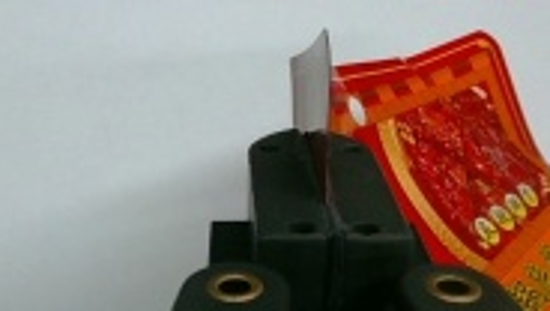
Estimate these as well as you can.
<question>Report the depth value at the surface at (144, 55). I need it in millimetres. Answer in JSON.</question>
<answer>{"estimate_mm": 270}</answer>
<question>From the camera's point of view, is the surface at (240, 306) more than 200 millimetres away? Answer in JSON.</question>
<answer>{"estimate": false}</answer>
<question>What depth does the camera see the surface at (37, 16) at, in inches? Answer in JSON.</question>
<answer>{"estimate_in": 10.7}</answer>
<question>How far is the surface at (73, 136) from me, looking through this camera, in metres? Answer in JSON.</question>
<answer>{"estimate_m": 0.233}</answer>
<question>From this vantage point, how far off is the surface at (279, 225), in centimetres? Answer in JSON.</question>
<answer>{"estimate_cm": 8.8}</answer>
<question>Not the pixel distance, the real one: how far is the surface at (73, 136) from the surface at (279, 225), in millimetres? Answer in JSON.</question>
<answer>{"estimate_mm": 162}</answer>
